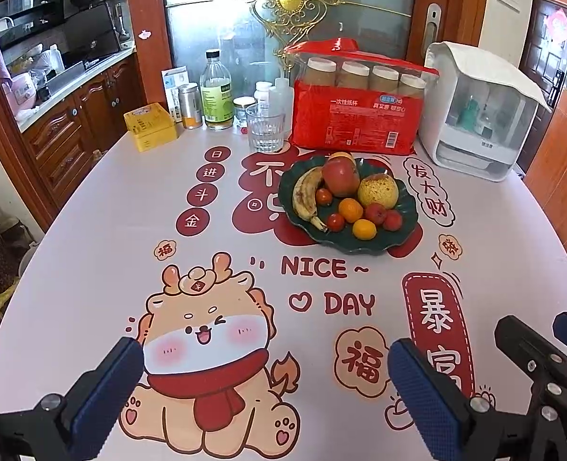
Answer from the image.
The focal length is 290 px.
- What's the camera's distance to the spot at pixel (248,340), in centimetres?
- Approximately 31.8 centimetres.
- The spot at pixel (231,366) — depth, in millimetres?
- Approximately 295 millimetres.
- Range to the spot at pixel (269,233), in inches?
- Approximately 17.0 inches.
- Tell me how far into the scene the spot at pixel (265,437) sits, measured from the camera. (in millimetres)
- Approximately 242 millimetres.
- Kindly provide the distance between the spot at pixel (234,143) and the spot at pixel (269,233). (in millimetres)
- Approximately 276 millimetres.
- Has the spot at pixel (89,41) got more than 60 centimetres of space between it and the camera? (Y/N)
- Y.
